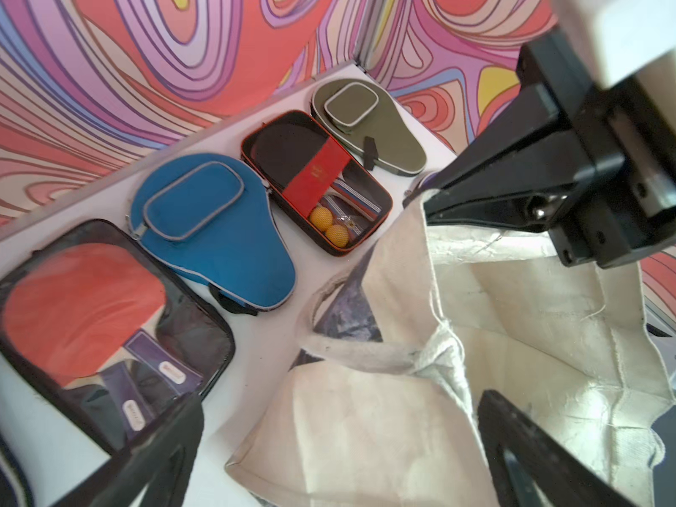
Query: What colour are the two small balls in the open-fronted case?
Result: The two small balls are orange-yellow.
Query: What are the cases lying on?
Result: a plain white surface
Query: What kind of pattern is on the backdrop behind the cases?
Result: colourful swirling curves
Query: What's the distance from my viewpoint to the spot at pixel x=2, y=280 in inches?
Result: roughly 13.7 inches
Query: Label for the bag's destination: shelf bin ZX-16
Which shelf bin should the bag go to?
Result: ZX-16
